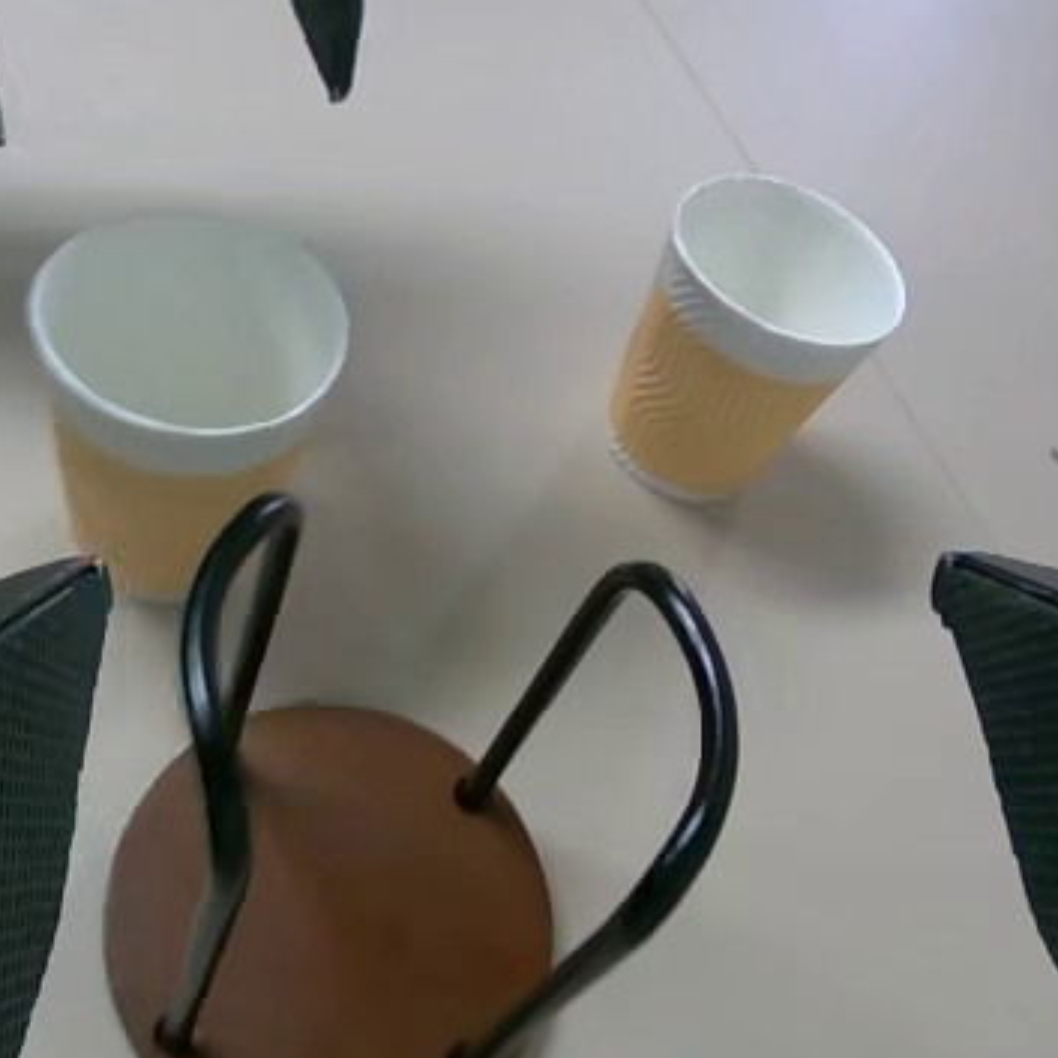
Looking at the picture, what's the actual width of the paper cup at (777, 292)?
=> 0.063 meters
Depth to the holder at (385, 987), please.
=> 0.269 meters
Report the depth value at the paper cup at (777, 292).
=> 0.380 meters
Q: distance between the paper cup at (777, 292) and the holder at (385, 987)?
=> 0.242 meters
